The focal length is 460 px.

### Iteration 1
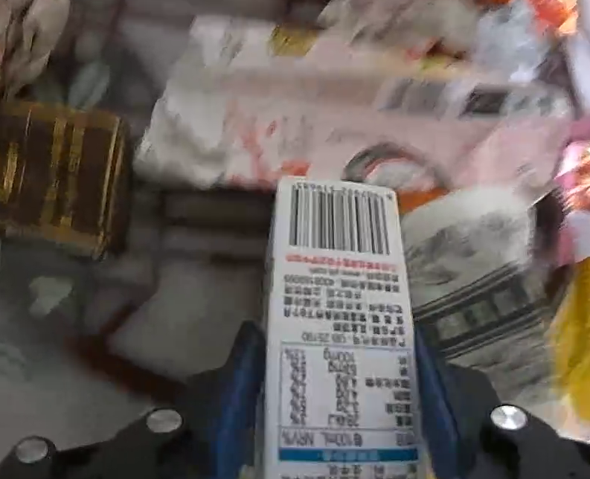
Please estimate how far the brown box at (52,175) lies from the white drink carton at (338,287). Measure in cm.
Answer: 10.8
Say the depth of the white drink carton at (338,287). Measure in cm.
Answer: 11.8

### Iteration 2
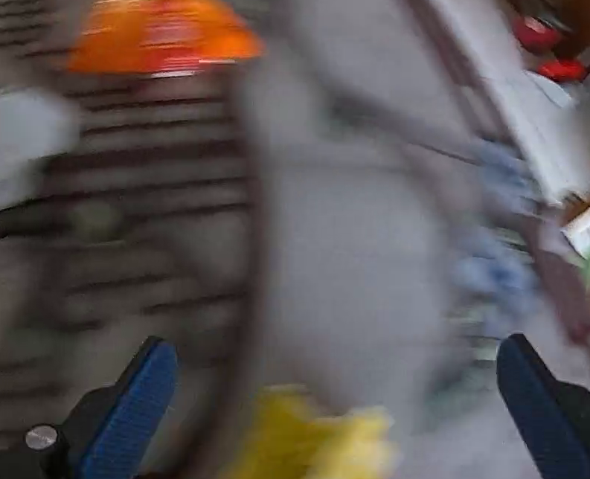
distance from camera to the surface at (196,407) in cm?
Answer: 19.7
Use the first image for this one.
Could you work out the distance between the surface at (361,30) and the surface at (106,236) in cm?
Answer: 13.2
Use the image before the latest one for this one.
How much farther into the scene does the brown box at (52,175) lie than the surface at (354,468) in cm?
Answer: 5.3
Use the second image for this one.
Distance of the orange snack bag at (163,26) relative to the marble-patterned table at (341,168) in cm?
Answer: 14.0
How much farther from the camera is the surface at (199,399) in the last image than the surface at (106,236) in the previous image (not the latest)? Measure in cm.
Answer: 4.6
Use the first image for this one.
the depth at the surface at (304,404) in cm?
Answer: 10.1
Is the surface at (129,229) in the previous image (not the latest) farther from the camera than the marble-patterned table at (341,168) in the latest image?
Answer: No
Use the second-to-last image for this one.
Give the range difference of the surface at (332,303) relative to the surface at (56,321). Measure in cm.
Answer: -4.0
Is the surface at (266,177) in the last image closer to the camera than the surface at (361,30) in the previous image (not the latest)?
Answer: No
